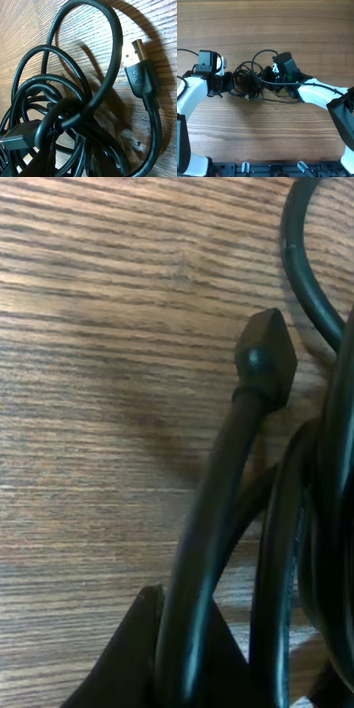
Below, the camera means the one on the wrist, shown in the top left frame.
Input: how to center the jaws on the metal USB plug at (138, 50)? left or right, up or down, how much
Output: 4 centimetres to the right and 5 centimetres up, then it's aligned.
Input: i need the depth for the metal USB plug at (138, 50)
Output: About 9 centimetres.
